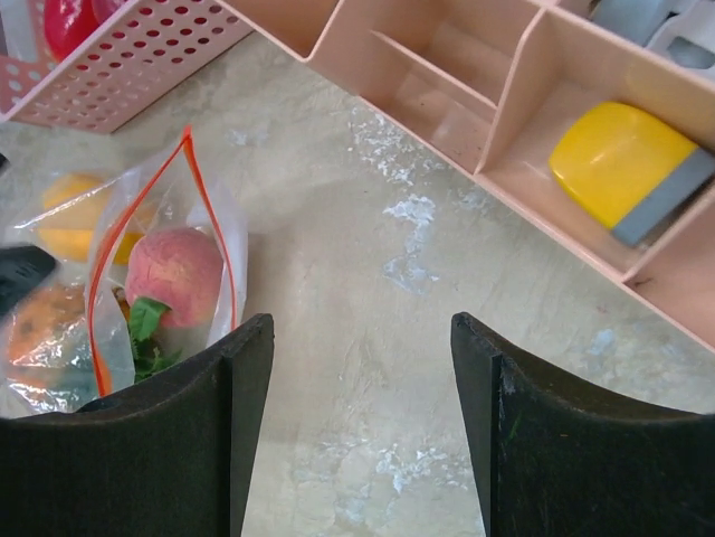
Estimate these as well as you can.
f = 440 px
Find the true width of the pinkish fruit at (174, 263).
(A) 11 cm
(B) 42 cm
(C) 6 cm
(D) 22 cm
C
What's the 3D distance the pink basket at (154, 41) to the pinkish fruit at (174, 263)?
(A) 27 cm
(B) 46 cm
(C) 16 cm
C
